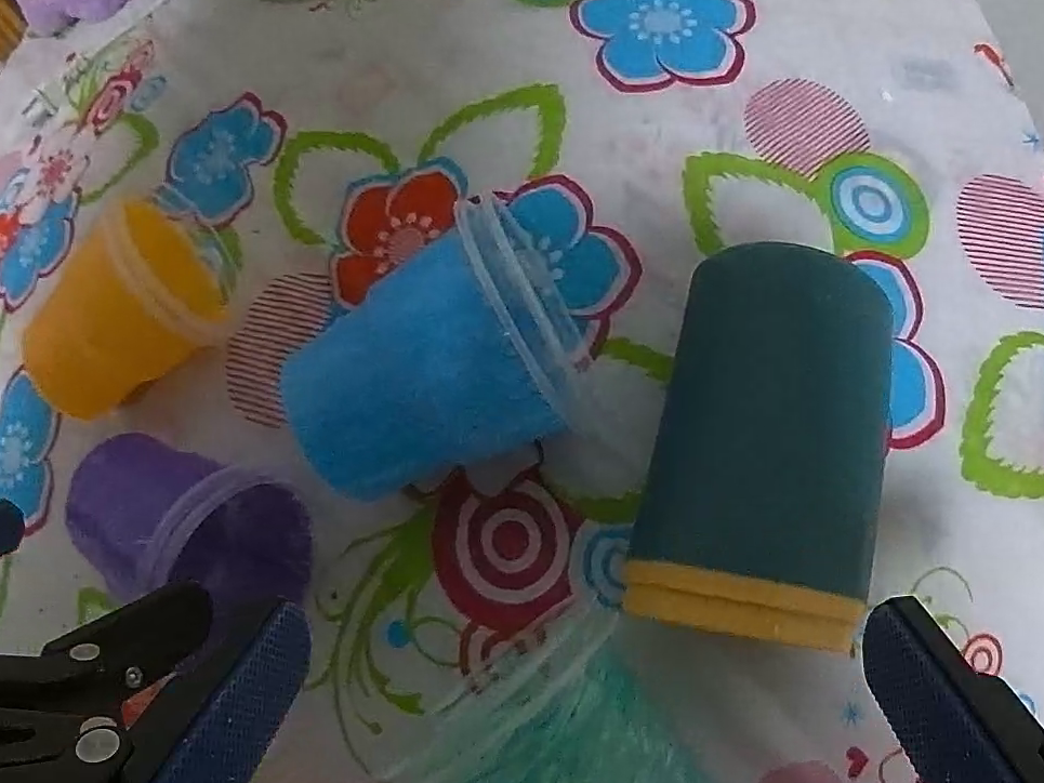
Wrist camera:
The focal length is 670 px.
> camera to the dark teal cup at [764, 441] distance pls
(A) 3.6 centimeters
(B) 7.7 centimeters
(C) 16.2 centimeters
C
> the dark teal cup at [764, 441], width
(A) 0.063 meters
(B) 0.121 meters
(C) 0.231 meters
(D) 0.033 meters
A
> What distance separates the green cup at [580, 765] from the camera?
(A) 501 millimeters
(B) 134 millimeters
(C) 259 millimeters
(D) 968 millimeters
B
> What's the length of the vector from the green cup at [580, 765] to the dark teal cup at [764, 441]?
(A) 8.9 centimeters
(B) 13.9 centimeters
A
